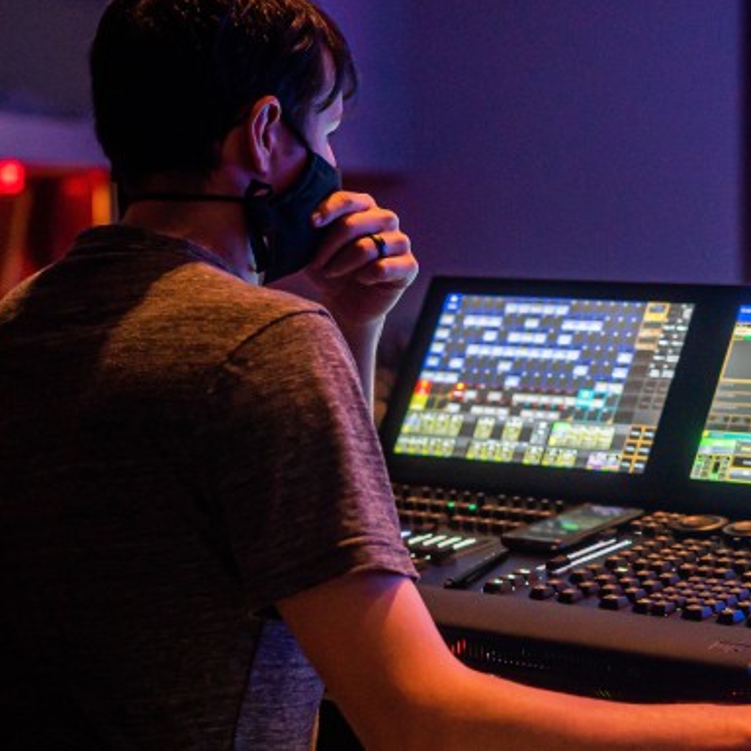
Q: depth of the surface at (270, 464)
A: The surface at (270, 464) sits about 179 cm away.
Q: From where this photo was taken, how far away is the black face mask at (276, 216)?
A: I'd say 202 cm.
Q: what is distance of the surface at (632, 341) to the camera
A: It's 261 cm away.
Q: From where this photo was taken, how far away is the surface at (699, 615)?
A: It's 211 cm away.
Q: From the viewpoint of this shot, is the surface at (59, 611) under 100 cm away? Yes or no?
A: no
